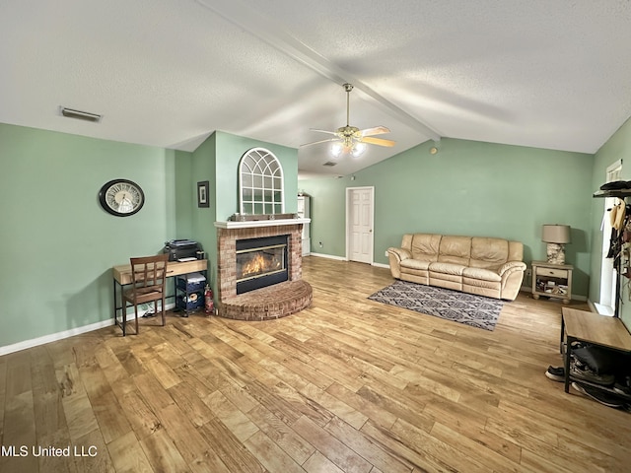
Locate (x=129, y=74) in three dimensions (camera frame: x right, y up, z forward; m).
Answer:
(-1.64, 1.43, 2.38)

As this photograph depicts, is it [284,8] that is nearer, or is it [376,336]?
[284,8]

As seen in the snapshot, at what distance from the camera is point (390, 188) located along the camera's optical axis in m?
6.84

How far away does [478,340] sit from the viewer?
3223 millimetres

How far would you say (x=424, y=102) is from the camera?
3492mm

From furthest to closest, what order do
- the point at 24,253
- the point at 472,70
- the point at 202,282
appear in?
the point at 202,282, the point at 24,253, the point at 472,70

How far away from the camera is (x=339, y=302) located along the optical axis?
4492 mm

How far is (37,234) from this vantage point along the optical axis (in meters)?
3.10

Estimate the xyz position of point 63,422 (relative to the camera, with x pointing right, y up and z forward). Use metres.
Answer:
(-1.88, -1.38, 2.01)

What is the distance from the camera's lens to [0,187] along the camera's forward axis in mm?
2852

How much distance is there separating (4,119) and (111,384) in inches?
115

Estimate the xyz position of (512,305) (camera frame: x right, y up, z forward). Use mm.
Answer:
(3154, -1114, 4320)

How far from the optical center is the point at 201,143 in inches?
162

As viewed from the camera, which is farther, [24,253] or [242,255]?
[242,255]

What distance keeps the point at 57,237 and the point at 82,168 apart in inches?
35.0

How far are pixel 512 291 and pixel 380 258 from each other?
314 cm

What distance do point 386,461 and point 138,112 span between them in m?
3.92

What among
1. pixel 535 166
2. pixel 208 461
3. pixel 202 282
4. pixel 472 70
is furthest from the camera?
pixel 535 166

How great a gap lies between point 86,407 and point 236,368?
1.17m

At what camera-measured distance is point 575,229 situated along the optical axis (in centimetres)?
461

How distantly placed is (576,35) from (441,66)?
928mm

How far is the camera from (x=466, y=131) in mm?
4602

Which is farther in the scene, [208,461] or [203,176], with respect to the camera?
[203,176]
